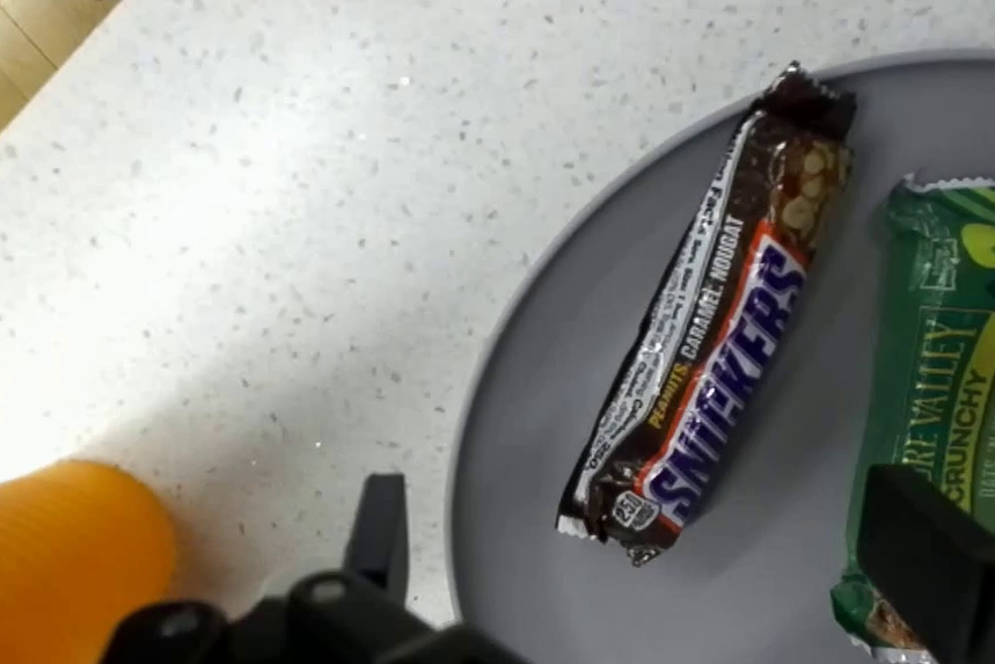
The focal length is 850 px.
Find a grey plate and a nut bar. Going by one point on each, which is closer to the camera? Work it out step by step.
Grey plate: pixel (707, 618), depth ≈ 26.8 cm
Nut bar: pixel (732, 282), depth ≈ 21.7 cm
Comparison: 21.7 < 26.8
Closer to the camera: nut bar
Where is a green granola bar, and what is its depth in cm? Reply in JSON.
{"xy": [980, 258], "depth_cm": 21.2}
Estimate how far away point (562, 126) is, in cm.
23.8
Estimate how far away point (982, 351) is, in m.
0.216
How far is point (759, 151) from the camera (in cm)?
20.9
